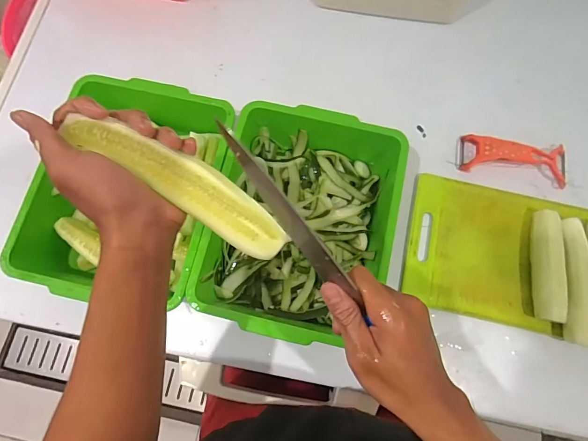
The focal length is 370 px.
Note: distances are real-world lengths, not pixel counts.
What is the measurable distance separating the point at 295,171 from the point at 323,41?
1.060ft

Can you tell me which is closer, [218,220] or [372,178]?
[218,220]

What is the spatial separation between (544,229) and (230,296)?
18.44 inches

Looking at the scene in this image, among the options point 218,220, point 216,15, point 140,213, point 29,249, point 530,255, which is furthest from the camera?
point 216,15

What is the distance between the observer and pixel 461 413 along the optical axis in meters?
0.290

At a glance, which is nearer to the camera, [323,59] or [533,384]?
[533,384]

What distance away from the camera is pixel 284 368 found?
20.59 inches

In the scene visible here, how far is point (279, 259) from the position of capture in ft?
1.638

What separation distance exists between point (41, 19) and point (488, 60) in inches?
33.31

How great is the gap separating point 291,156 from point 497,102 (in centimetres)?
42.3

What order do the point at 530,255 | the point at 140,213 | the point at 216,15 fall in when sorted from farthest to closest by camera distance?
the point at 216,15
the point at 530,255
the point at 140,213

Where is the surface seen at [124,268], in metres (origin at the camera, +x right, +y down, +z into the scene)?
(-0.121, 0.035, 0.264)

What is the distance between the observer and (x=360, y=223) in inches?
21.33

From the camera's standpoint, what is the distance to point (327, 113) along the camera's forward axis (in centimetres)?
52.7

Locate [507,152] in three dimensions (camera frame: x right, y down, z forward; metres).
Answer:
(0.334, -0.106, 0.576)

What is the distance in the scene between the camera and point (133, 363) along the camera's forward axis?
0.919 ft

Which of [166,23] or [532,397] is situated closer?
[532,397]

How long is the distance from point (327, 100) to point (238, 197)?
463 mm

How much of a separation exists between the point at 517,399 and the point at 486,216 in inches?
10.40

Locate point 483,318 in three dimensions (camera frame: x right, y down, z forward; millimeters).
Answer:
(275, 142, 535)

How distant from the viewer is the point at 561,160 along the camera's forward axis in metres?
0.613

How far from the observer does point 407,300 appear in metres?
0.290

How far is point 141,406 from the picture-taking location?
287 millimetres
